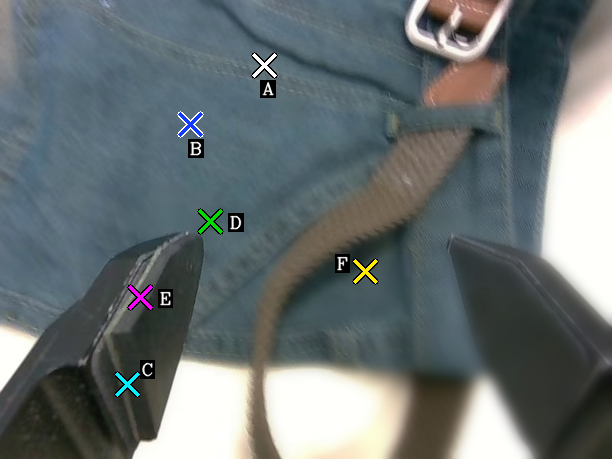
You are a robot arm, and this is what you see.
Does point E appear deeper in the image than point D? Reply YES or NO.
NO.
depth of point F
Point F lies at roughly 0.169 metres from the camera.
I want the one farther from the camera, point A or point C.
Comparing point A with point C, the object at greater depth is point A.
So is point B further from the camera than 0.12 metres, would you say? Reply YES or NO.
YES.
